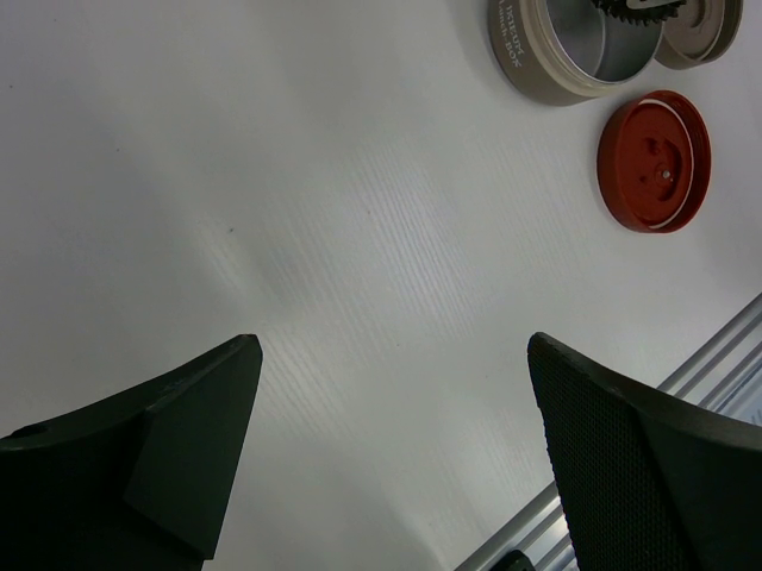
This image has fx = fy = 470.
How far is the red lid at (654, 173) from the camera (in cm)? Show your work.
True size ≈ 11.5 cm
Edge pixels: (654, 92), (654, 231)
Size in pixels = 231 - 92 = 139 px
Distance from the camera = focal length * true size / size in pixels = 470 * 11.5 / 139 = 38.9 cm
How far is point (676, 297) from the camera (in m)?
0.429
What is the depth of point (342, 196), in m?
0.293
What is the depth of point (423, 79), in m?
0.308
